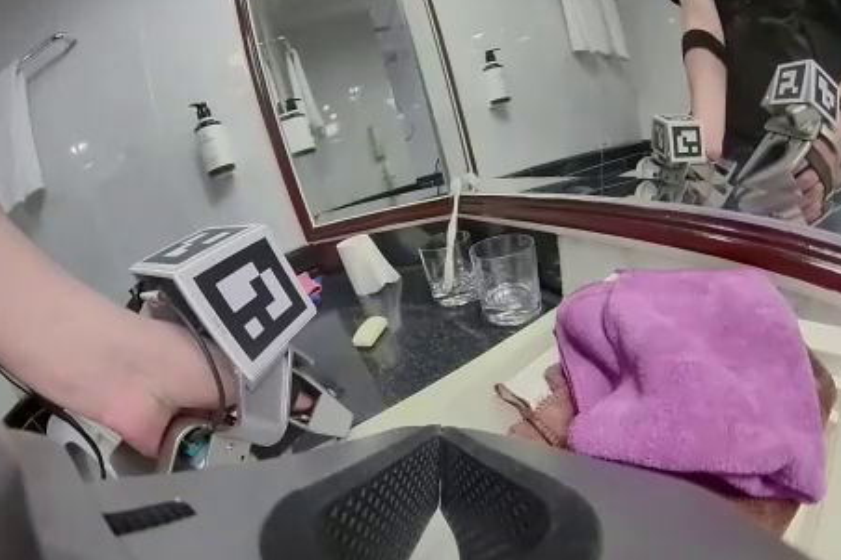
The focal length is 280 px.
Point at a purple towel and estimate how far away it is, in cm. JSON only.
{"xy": [687, 367], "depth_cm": 9.4}
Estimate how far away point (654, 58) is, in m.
1.003
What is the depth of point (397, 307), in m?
0.449
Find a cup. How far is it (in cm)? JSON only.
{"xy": [505, 263], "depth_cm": 30.0}
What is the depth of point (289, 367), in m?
0.144
